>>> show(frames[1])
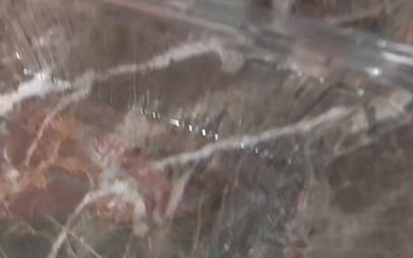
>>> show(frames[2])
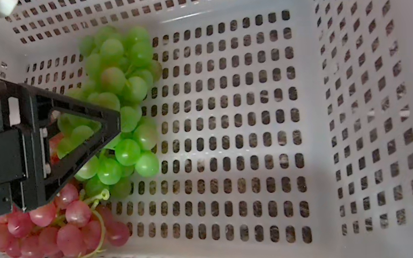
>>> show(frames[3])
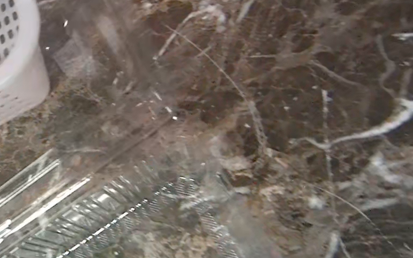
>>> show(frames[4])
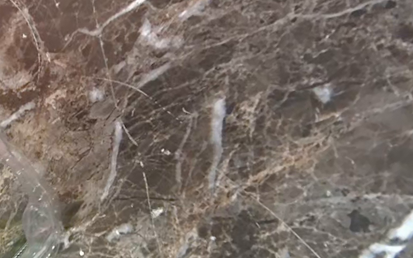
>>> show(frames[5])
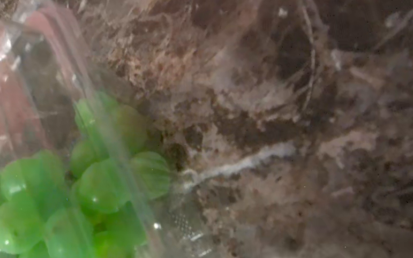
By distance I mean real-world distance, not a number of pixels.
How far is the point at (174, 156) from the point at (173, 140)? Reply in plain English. roughly 0.007 meters
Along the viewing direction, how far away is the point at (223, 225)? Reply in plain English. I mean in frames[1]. Somewhere near 0.161 meters.
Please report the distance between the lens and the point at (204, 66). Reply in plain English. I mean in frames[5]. 0.150 meters.
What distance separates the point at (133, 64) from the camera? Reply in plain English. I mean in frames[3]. About 0.302 meters from the camera.
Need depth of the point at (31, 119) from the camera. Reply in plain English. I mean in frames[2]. Maybe 0.173 meters.
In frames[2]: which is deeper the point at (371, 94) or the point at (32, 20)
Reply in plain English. That's the point at (32, 20).
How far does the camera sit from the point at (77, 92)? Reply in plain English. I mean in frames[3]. It's 0.298 meters away.
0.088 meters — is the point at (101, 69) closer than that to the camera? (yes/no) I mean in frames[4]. no
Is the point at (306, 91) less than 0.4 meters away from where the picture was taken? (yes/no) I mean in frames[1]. yes
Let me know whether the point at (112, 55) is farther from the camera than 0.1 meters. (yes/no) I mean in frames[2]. yes
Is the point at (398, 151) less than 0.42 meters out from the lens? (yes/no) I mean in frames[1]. yes
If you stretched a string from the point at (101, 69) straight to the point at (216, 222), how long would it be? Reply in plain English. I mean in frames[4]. Around 0.099 meters, point to point.
